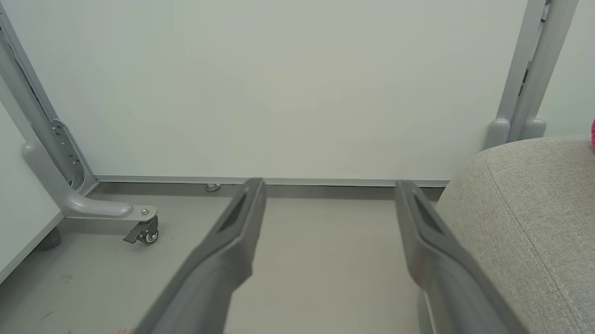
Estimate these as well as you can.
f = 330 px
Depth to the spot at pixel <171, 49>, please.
64.5 cm.
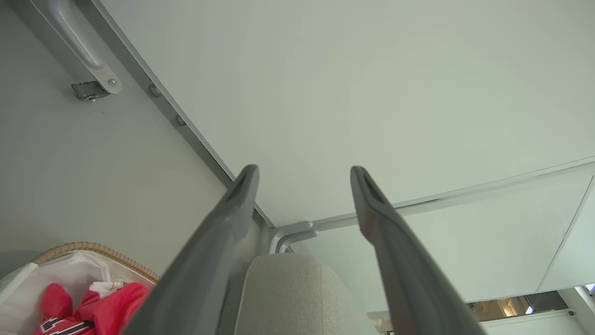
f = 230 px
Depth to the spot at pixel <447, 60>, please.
50.7 cm.
